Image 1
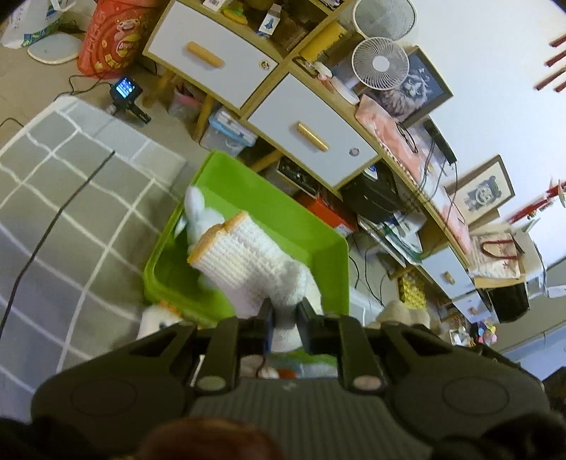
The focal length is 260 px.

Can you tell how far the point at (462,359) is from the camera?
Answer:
about 2.4 inches
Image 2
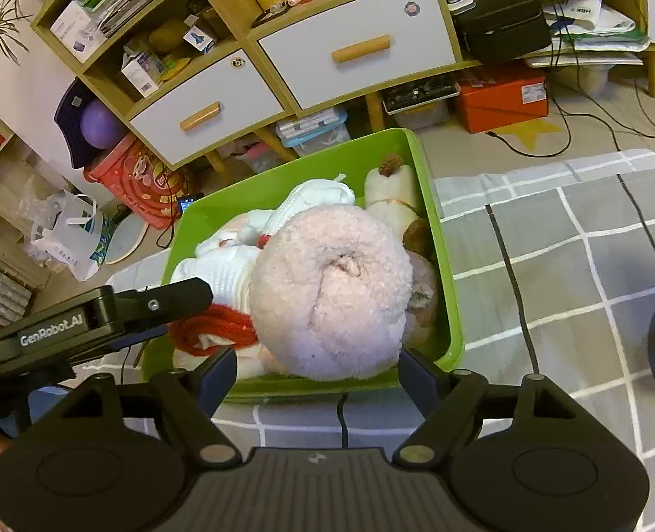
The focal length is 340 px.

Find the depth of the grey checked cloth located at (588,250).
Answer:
about 8.3 inches
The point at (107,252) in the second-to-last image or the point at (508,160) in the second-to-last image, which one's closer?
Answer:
the point at (107,252) in the second-to-last image
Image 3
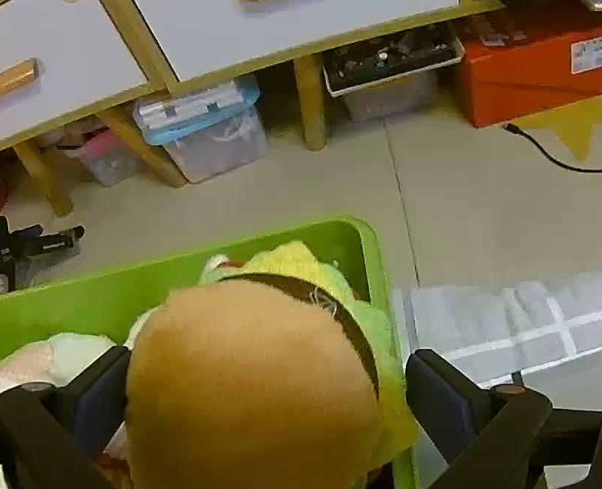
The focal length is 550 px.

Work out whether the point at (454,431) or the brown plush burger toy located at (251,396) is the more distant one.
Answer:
the brown plush burger toy located at (251,396)
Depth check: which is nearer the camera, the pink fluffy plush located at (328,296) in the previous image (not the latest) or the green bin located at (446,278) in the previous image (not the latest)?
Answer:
the pink fluffy plush
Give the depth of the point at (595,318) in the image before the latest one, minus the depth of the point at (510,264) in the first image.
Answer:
-33.2 inches
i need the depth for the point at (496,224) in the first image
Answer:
about 46.6 inches
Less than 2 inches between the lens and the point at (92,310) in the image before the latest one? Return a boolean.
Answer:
false
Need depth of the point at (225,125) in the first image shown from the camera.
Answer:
about 30.0 inches
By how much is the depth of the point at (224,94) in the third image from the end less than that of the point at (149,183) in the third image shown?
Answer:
9.1 inches
